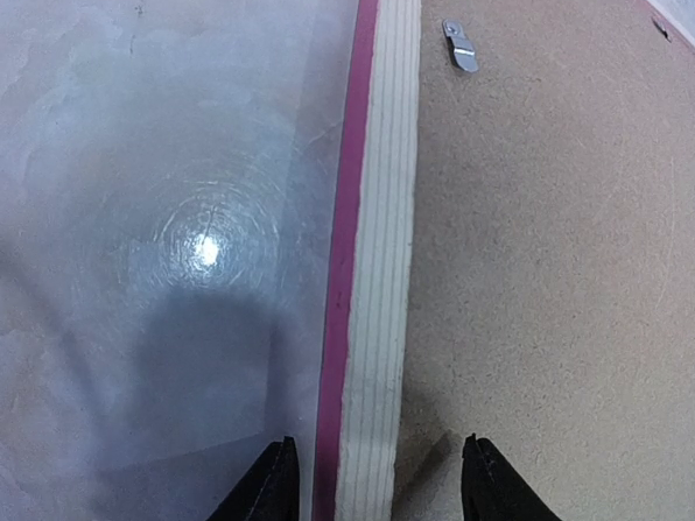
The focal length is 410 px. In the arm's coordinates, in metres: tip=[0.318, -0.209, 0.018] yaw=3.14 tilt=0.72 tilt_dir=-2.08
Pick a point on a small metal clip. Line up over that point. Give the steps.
Small metal clip: at (462, 48)
Going straight down, the gripper lands at: (379, 459)
Error right in the image ≈ 0.029 m
Error up in the image ≈ 0.118 m
Image right, in the arm's axes = (cos(yaw), sin(yaw)) = (cos(3.14), sin(3.14)) = (-1.000, 0.002)
Image up, in the arm's axes = (-sin(yaw), cos(yaw)) = (-0.002, -1.000)
Move = error right × image right + error up × image up = 0.029 × (-1.000, 0.002) + 0.118 × (-0.002, -1.000) = (-0.029, -0.118) m
Target = tip + move = (0.318, -0.209) + (-0.029, -0.118) = (0.289, -0.327) m
Distance to move = √((-0.029)² + (-0.118)²) = 0.122 m
Already lined up (within 0.02 m)? 0.122 ≥ 0.02, so no
